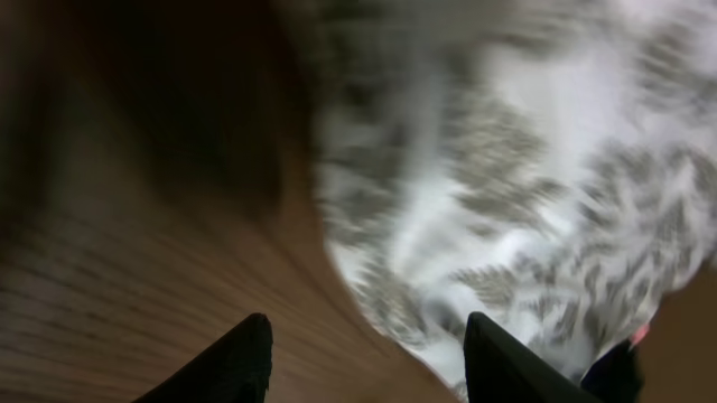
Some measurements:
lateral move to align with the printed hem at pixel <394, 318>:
Right: 0.015 meters.
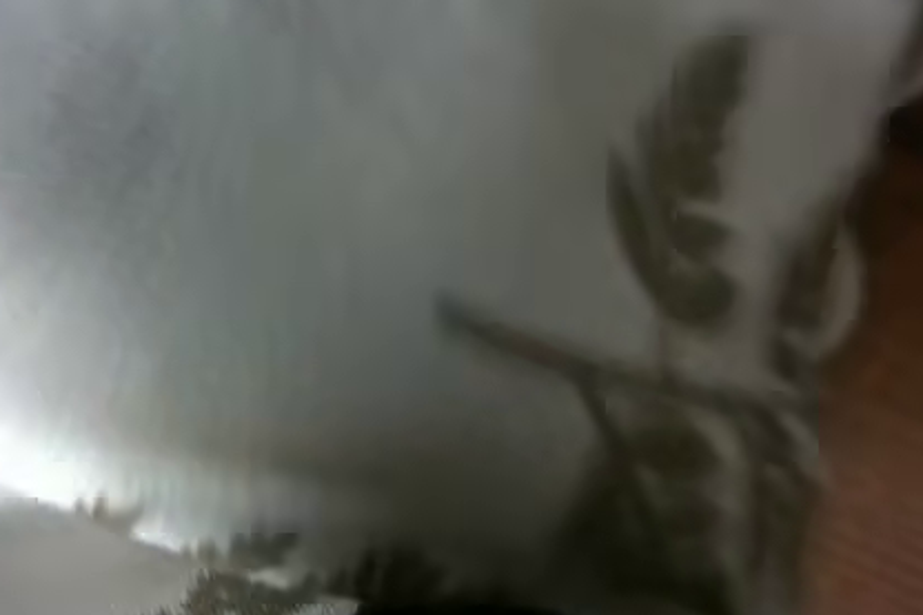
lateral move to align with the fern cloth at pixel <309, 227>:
Left: 0.022 meters.
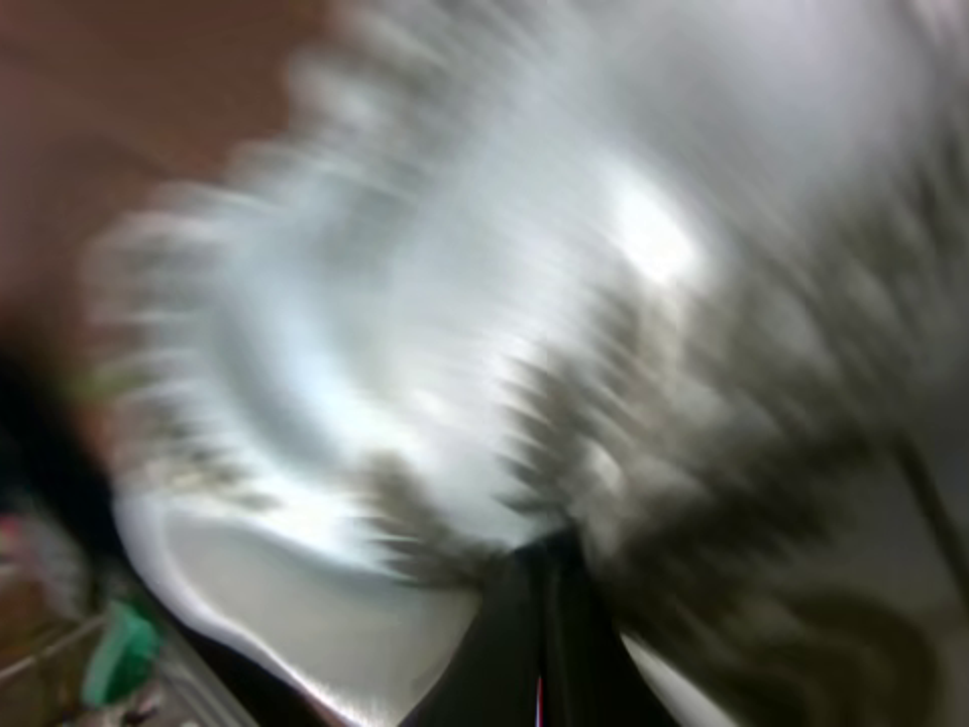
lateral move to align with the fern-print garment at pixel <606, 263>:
Right: 0.014 meters.
